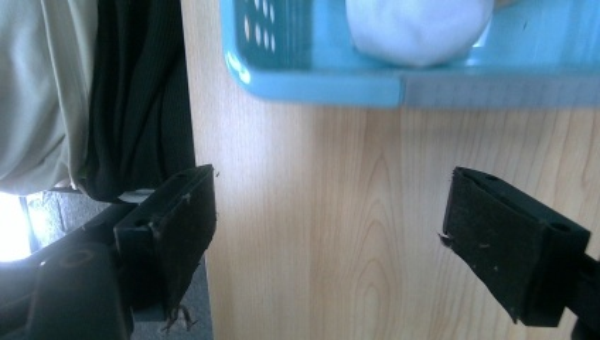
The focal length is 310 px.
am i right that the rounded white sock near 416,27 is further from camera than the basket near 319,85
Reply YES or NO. YES
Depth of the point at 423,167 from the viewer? around 7.9 in
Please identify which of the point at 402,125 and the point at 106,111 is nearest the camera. the point at 402,125
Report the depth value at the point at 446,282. around 8.8 in
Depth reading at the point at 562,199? around 7.9 in
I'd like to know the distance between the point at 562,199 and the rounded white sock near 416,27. around 5.9 in
